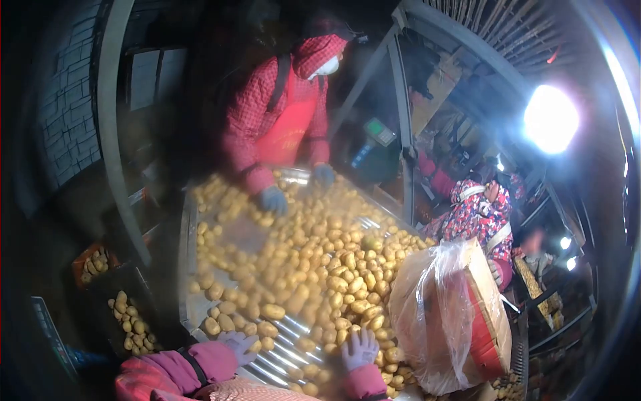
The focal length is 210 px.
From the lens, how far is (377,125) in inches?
54.90

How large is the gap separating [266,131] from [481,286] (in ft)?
2.945

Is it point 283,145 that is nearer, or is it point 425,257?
point 425,257

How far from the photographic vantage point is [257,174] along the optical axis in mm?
740

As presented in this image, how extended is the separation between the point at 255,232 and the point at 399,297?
20.33 inches

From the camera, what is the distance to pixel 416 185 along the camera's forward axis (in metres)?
2.580

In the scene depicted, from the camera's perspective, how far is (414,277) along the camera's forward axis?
1.751ft

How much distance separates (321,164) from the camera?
3.333 ft

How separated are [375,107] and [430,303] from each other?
1.484 m

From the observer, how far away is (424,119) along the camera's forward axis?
1.960m

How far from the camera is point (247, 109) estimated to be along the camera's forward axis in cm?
63.9

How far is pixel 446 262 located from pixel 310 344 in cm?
43.3

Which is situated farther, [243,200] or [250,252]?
[243,200]

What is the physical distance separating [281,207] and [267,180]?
11.4 cm

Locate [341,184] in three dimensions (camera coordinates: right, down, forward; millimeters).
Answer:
(71, -79, 1065)

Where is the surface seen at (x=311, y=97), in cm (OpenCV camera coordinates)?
(-6.9, -43.7, 80.7)

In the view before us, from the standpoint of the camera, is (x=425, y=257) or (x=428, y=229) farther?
(x=428, y=229)

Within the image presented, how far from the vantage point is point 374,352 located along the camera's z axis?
0.431 meters

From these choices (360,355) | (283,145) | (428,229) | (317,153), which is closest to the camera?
(360,355)

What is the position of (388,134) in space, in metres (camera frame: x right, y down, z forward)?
(0.436, -0.467, 1.383)

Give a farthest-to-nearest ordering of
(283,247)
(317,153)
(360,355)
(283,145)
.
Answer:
(317,153) → (283,145) → (283,247) → (360,355)

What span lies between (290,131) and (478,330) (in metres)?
0.975

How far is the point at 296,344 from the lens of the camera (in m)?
0.468
